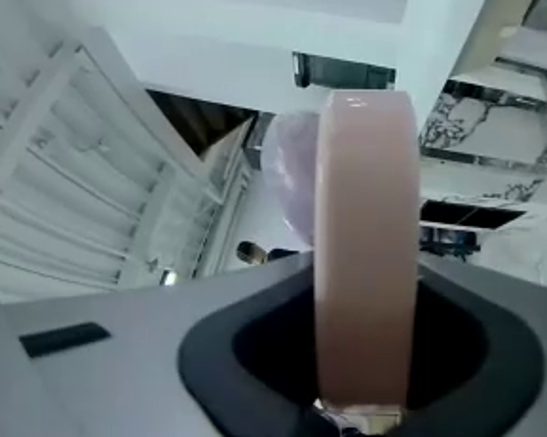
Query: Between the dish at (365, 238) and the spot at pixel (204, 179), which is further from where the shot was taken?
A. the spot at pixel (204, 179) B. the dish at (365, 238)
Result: A
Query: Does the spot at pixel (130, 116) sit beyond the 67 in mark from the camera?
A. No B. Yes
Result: B
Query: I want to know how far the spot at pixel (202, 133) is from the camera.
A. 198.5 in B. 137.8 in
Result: B
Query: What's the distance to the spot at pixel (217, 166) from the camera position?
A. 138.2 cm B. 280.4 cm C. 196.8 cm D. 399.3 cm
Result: D
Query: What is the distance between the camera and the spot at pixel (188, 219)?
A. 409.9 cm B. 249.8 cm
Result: A
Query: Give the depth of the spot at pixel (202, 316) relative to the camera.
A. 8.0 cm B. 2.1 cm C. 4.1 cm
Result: A
